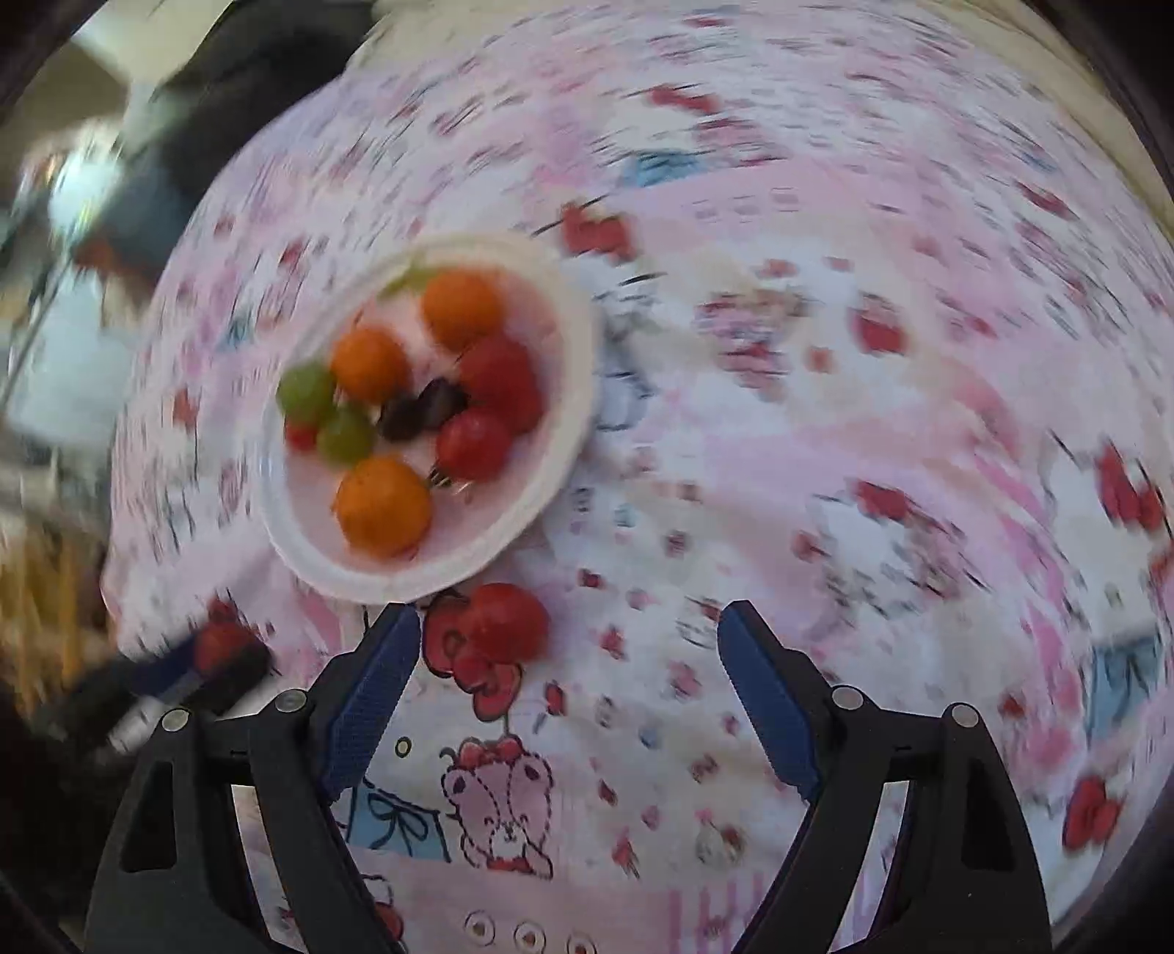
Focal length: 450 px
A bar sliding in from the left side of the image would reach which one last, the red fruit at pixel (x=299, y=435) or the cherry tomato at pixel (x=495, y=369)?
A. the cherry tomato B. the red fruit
A
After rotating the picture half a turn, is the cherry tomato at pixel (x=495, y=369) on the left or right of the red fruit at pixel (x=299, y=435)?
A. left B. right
A
